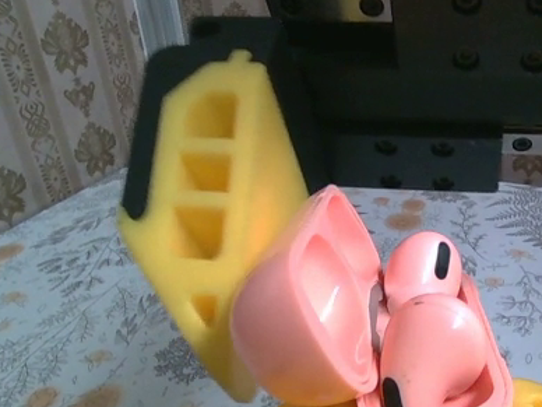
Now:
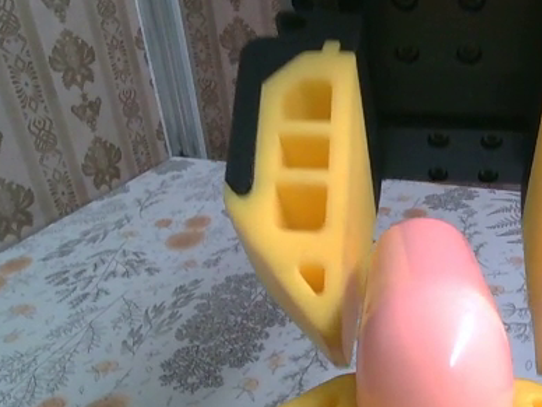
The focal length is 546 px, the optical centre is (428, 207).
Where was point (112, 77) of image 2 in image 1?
[106, 62]
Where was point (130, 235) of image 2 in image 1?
hidden
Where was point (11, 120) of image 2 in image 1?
[2, 104]
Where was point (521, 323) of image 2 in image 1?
[521, 316]
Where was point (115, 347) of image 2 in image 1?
[109, 337]
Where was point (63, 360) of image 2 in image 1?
[56, 349]
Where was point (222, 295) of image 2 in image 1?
hidden
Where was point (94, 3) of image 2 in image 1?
out of view
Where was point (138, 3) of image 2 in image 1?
out of view
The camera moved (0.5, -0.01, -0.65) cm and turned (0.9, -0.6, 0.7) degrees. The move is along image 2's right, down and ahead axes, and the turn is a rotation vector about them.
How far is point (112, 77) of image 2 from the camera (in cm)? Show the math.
Same point in image 1: (106, 62)
Lens distortion: small
Corrected for the turn = (106, 62) rotated by (-0.9, 0.6, -0.7) degrees = (113, 76)
Shift in x = 113 − 112 = 1 px, too small to triangulate
Depth ≈ 72.9 cm
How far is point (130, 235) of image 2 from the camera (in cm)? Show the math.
Same point in image 1: hidden, so can't triangulate
Depth ≈ 59.6 cm
